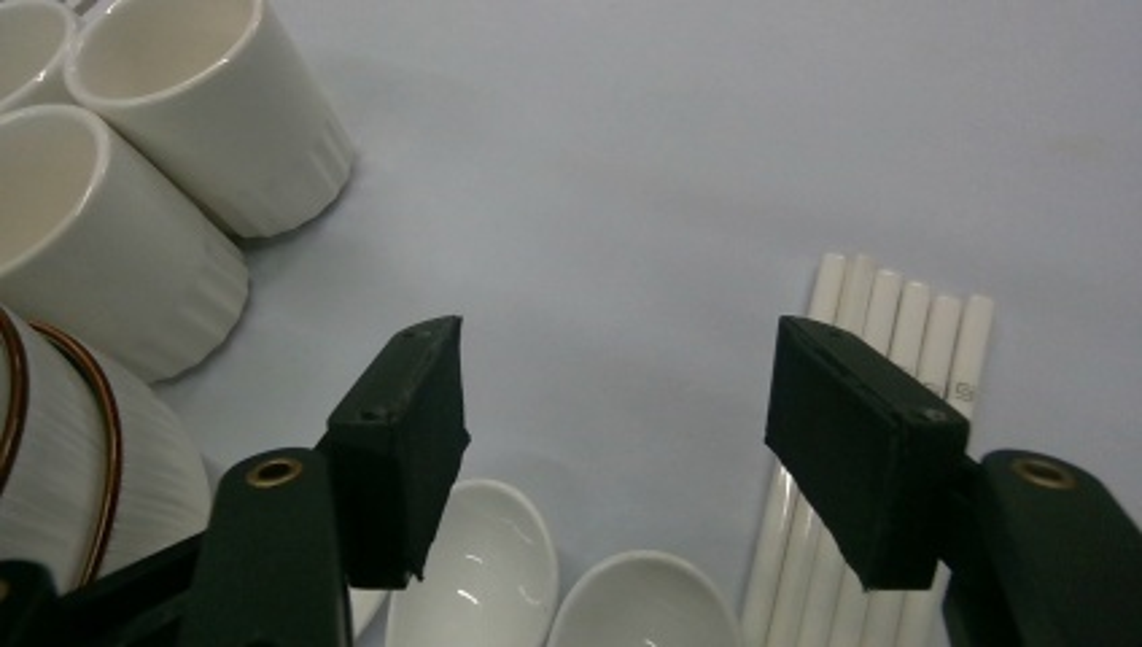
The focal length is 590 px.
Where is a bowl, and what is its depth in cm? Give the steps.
Pixel: (645, 599)
Edges: (566, 598), (723, 598)
Size in the image = 723 − 566 = 157 px
Physical size ≈ 3.6 cm
Distance = focal length × physical size ÷ size in the image = 590 × 3.6 ÷ 157 = 13.5 cm
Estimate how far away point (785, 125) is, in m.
0.214
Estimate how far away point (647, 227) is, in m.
0.202
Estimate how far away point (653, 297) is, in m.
0.190
